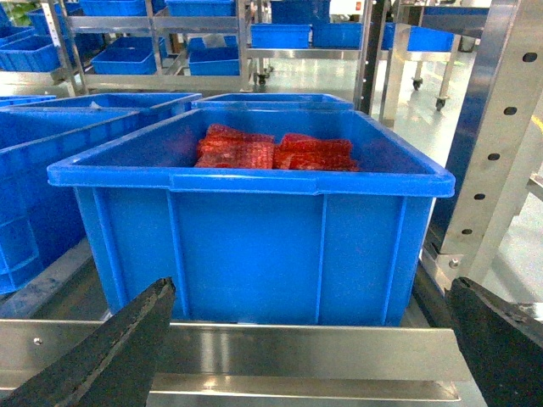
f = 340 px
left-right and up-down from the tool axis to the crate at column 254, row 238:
Left 3.2 cm and down 10.4 cm.
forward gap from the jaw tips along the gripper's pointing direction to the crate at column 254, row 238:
17.4 cm.
